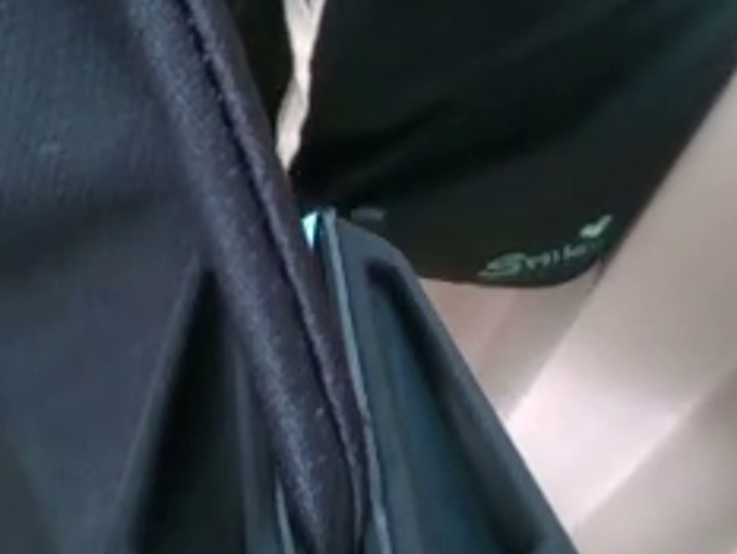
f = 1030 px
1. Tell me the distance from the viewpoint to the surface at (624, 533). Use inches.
38.8 inches
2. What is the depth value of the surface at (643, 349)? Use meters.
0.832 meters
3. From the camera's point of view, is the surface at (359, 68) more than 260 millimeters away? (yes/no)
Yes
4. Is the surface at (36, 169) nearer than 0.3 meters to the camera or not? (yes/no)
Yes
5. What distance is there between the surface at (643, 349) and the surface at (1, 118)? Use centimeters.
75.7 centimeters
